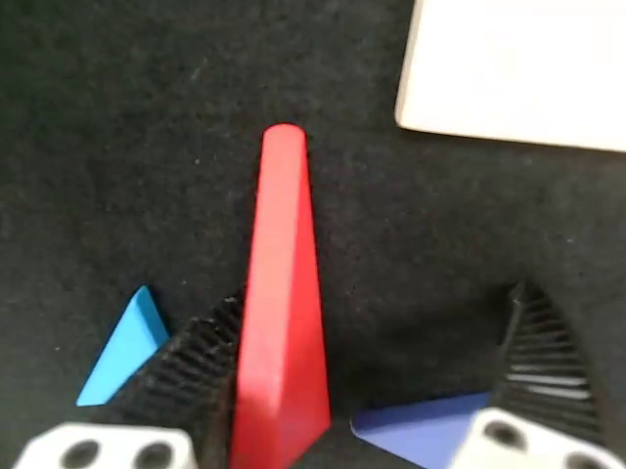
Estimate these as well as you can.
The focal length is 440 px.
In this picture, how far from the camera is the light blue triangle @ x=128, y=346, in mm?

126 mm

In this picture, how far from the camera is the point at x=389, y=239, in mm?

107 mm

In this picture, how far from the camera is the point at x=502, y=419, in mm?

75 mm

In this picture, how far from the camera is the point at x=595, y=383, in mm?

82 mm

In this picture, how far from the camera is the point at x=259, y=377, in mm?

90 mm

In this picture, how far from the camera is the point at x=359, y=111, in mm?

94 mm

